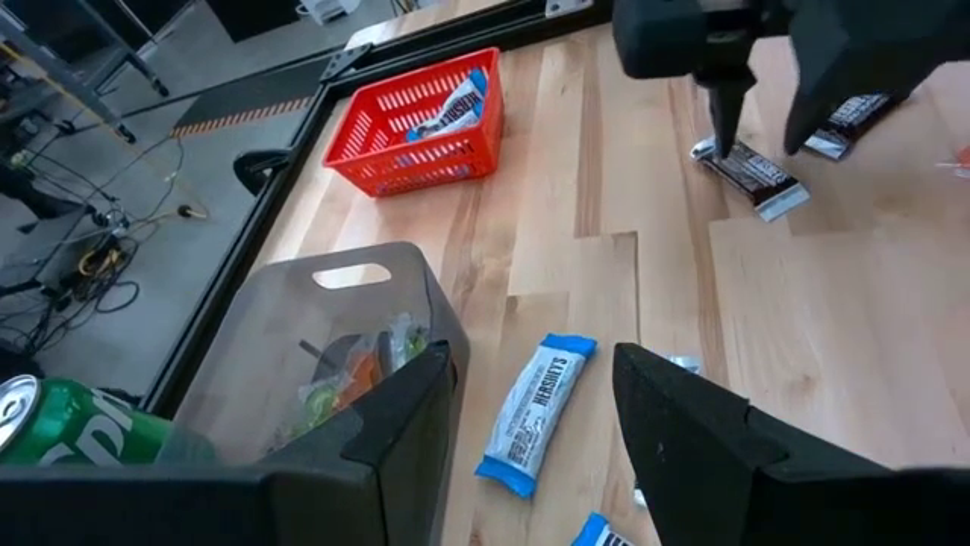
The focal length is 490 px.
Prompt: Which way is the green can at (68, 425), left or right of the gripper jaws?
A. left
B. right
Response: A

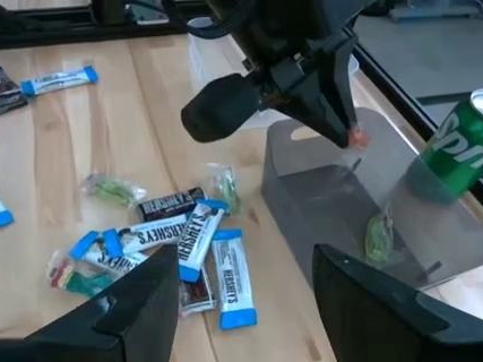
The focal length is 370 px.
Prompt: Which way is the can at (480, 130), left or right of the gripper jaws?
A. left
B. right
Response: B

